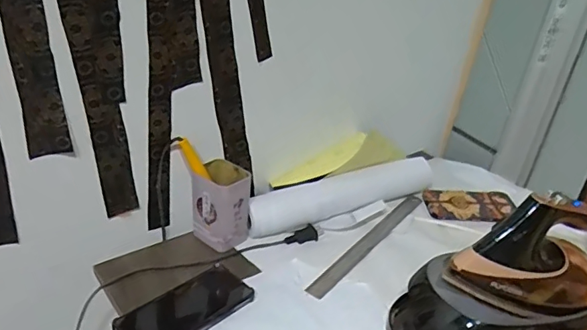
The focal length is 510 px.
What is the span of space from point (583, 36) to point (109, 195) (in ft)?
2.52

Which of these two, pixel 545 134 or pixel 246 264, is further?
pixel 545 134

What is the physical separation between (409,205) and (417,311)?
293 millimetres

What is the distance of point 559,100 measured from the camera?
86.2cm

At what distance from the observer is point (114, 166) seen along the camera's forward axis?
697 millimetres

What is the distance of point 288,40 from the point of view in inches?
30.30

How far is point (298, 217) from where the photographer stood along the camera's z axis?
81.7cm

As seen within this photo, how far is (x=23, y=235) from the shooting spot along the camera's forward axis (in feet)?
2.18

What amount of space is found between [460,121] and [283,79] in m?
0.46

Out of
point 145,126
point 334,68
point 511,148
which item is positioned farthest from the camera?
point 511,148

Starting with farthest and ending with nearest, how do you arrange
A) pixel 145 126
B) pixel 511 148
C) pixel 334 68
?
pixel 511 148 → pixel 334 68 → pixel 145 126

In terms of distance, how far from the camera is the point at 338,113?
89.7 cm

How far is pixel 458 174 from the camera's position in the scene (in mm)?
1029

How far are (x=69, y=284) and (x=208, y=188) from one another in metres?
0.23

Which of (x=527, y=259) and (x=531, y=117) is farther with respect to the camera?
(x=531, y=117)

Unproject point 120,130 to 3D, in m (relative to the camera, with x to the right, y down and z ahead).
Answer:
(-0.231, -0.046, 0.682)

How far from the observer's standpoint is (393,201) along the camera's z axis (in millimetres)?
892

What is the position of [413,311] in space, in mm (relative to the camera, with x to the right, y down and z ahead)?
(152, 185, 646)

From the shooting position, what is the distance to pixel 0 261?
2.176ft

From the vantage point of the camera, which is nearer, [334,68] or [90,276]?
[90,276]

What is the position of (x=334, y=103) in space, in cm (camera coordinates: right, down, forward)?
(7.2, -10.6, 88.4)

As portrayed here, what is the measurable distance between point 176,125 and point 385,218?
374 millimetres

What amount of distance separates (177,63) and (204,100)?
0.07m
